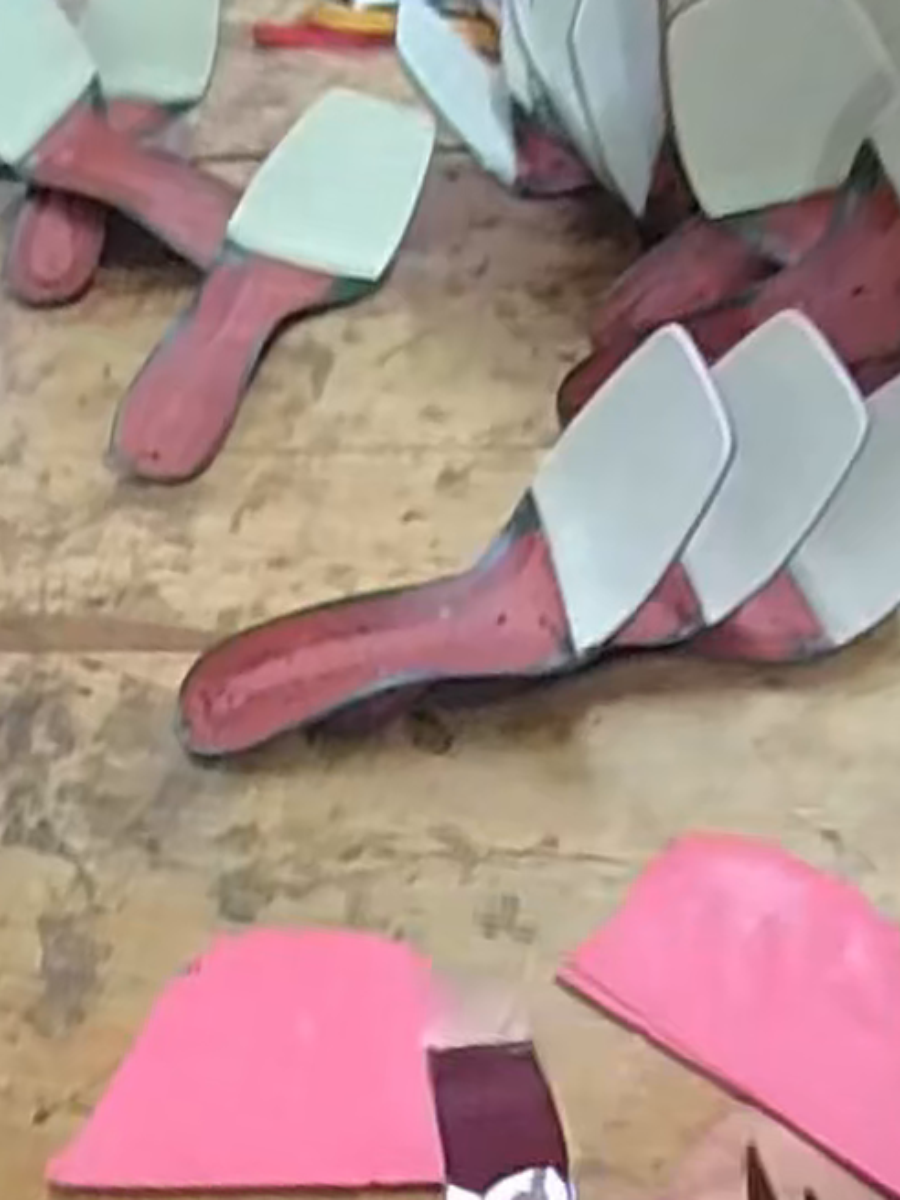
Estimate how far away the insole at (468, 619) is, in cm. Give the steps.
Edges: (195, 755), (714, 384)
Actual span ≈ 24.4 cm
Span in pixels = √((714 − 195)² + (755 − 384)²) = 638 px
Focal length ≈ 1300 px
Distance from the camera = focal length × actual span ÷ span in pixels = 1300 × 24.4 ÷ 638 = 49.7 cm
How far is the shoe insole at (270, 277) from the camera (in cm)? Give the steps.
Edges: (389, 99), (166, 482)
Actual span ≈ 22.5 cm
Span in pixels = √((389 − 166)² + (482 − 99)²) = 443 px
Distance from the camera = focal length × actual span ÷ span in pixels = 1300 × 22.5 ÷ 443 = 66.0 cm
